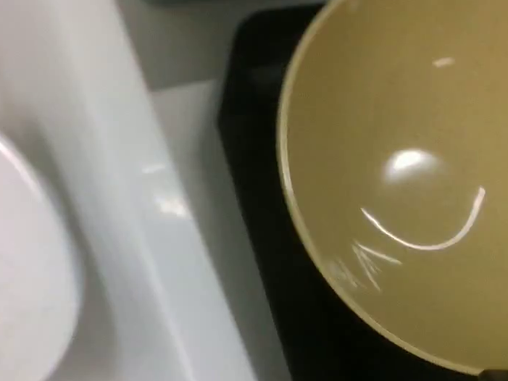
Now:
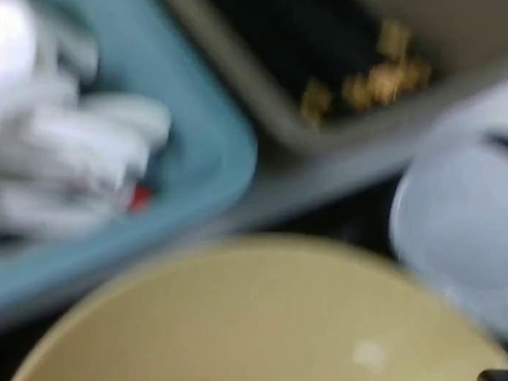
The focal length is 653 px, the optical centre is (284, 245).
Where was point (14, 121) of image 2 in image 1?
out of view
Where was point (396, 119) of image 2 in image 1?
out of view
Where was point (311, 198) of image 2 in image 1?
hidden
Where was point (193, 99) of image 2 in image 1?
out of view
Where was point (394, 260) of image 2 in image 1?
out of view
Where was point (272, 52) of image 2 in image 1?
out of view
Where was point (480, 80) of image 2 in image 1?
out of view
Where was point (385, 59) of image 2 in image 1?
out of view
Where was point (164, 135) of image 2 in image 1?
out of view
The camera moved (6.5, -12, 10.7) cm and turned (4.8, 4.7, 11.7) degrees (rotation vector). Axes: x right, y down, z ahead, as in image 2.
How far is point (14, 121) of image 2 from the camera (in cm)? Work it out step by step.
In image 1: out of view, so can't triangulate
Depth ≈ 27.6 cm
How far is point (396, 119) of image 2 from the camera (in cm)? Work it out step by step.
In image 1: out of view, so can't triangulate
Depth ≈ 31.8 cm
